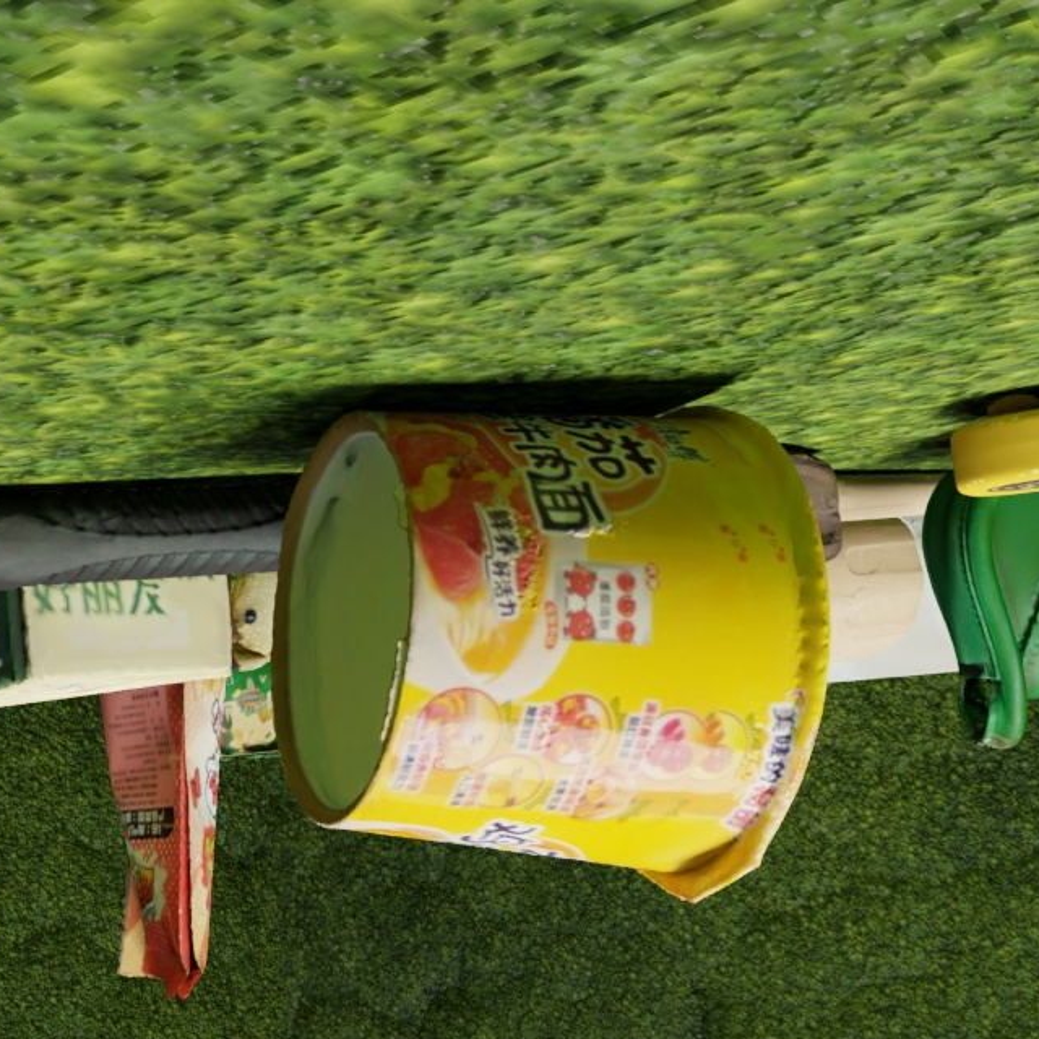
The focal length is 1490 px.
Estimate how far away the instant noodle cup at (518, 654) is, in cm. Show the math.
Edge pixels: (274, 654), (828, 654)
True span ~ 15.1 cm
Apparent span = 828 - 274 = 554 px
Depth = focal length * true span / apparent span = 1490 * 15.1 / 554 = 40.6 cm
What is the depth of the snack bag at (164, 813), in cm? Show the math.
Edge pixels: (191, 580), (167, 994)
True span ~ 20.5 cm
Apparent span = sqrt((191 - 167)**2 + (994 - 580)**2) = 415 px
Depth = focal length * true span / apparent span = 1490 * 20.5 / 415 = 73.6 cm
